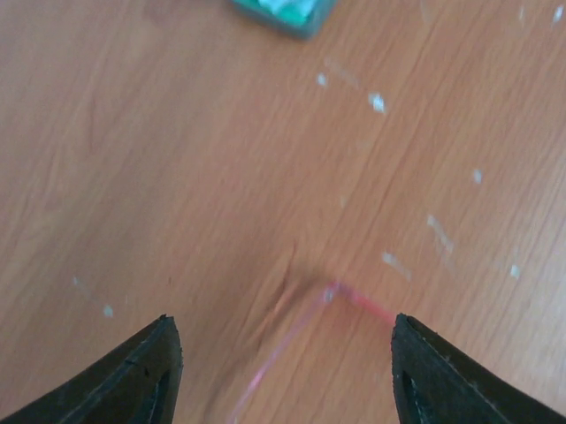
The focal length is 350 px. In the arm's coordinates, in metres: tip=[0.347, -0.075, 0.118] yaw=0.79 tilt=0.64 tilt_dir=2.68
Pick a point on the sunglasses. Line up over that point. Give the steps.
Sunglasses: at (334, 292)
Spot straight below the gripper: (328, 305)
Offset right in the picture ≈ 0.004 m
Offset up in the picture ≈ 0.008 m
Picture right, in the arm's axes = (cos(yaw), sin(yaw)) = (cos(0.79), sin(0.79)) = (0.704, 0.710)
Picture up, in the arm's axes = (-sin(yaw), cos(yaw)) = (-0.710, 0.704)
Move = offset right × picture right + offset up × picture up = 0.004 × (0.704, 0.710) + 0.008 × (-0.710, 0.704) = (-0.003, 0.008) m
Goal = tip + move = (0.347, -0.075) + (-0.003, 0.008) = (0.344, -0.067) m
Length of the move = √((-0.003)² + 0.008²) = 0.009 m
Lined up before the move (within 0.02 m)? 0.009 < 0.02, so yes
